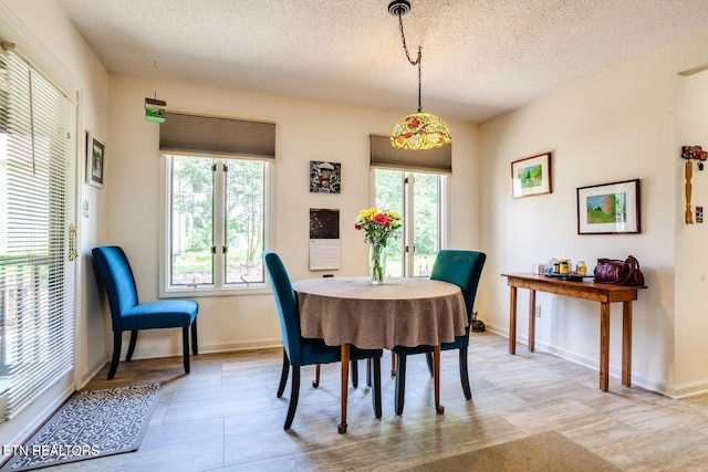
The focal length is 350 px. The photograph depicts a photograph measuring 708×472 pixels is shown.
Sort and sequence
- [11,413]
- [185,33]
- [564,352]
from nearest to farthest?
[11,413], [185,33], [564,352]

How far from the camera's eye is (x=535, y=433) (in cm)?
205

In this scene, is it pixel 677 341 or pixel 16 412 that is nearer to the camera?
pixel 16 412

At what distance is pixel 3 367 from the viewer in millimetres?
1688

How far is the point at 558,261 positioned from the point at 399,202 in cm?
177

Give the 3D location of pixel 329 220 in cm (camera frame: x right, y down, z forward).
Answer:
(-27, -17, 386)

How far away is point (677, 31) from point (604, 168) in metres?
1.04

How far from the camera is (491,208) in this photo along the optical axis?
173 inches

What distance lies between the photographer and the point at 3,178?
173 cm

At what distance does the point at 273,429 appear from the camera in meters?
2.09

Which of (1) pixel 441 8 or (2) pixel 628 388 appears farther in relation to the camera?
(2) pixel 628 388

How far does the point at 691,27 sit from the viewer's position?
2.41m

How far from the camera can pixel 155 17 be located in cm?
237

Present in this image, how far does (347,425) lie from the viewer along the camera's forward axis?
214 cm

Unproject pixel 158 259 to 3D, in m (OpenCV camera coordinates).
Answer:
(-1.83, 0.22, 3.32)

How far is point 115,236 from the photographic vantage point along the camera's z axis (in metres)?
3.22

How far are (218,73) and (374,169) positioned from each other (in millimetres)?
1836

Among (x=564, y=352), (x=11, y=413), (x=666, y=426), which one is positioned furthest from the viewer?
(x=564, y=352)

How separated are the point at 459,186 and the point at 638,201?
1954 millimetres

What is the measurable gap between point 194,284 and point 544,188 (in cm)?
368

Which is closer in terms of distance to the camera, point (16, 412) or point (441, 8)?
point (16, 412)

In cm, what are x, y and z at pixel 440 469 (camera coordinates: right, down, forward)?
(43, 115, 174)

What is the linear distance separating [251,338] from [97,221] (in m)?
1.73
